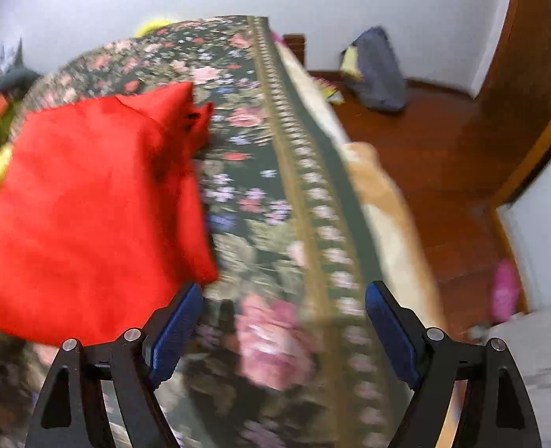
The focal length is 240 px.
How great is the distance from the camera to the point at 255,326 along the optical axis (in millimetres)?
134

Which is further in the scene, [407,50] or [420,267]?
[407,50]

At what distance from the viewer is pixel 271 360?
123mm

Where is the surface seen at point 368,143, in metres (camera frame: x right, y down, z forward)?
(0.410, -0.356, 0.975)

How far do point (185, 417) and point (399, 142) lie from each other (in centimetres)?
119.4

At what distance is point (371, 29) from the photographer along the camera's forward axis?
2.800 ft

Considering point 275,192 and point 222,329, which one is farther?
point 275,192

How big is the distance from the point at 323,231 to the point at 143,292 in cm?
12.8

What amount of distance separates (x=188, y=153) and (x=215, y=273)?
0.367ft

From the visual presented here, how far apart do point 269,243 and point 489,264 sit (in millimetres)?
1003

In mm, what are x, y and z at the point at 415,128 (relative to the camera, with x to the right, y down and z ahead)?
(726, -500, 1034)

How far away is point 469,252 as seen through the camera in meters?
0.71

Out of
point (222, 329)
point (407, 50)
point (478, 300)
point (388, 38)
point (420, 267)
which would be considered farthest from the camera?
point (407, 50)

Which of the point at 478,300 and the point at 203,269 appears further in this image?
the point at 478,300

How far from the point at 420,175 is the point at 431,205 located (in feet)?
0.50

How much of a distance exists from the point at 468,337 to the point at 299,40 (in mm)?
1093

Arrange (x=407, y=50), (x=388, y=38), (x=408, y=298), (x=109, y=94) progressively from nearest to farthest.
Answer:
(x=408, y=298), (x=109, y=94), (x=388, y=38), (x=407, y=50)

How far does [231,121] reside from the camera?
0.967 feet

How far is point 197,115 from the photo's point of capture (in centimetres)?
20.8

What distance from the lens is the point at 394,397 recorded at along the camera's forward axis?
0.11 meters

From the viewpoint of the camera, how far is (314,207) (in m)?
0.19

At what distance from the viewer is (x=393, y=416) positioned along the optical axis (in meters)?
0.10

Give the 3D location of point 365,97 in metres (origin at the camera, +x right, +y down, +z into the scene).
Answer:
(0.452, -0.647, 1.048)
